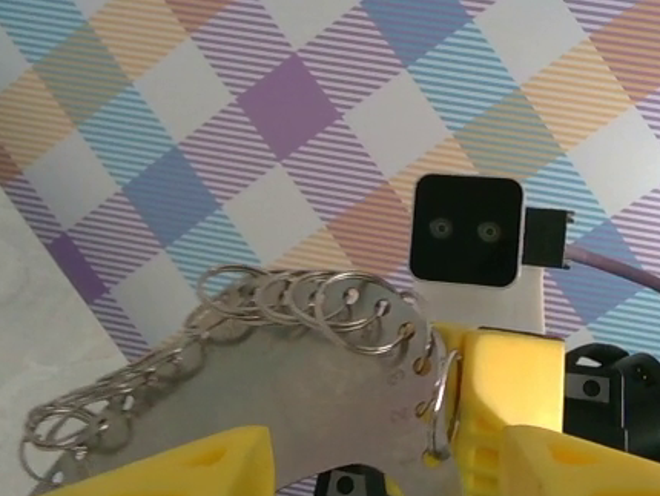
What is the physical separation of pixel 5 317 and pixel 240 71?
0.345 m

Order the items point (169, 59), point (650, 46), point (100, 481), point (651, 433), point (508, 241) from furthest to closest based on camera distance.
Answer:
point (169, 59), point (650, 46), point (651, 433), point (508, 241), point (100, 481)

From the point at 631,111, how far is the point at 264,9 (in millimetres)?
416

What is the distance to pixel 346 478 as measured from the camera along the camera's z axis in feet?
0.711

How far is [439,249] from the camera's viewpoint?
223mm

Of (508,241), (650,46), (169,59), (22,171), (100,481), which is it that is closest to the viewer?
(100,481)

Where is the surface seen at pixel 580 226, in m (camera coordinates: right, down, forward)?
(0.278, -0.024, 0.644)

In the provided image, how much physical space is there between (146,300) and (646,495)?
72.4 cm

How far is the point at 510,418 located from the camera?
13.4 cm

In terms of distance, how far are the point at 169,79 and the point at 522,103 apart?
39.9 centimetres

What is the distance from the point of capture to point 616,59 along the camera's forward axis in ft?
1.999

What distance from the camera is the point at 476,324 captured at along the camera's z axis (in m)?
0.220

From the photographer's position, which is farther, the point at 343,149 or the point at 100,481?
the point at 343,149

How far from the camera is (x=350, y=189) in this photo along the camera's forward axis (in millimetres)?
685

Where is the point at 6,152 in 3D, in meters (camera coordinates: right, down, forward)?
(-0.386, -0.115, 0.749)

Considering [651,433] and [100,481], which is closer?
[100,481]

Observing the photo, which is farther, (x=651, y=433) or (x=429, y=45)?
(x=429, y=45)

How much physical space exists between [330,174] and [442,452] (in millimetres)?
566

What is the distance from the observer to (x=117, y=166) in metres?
0.728

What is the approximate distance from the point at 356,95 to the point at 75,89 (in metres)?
0.332

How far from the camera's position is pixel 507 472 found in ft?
0.288

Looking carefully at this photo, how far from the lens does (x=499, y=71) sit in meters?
0.634

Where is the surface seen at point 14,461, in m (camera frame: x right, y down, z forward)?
(-0.243, 0.165, 0.490)
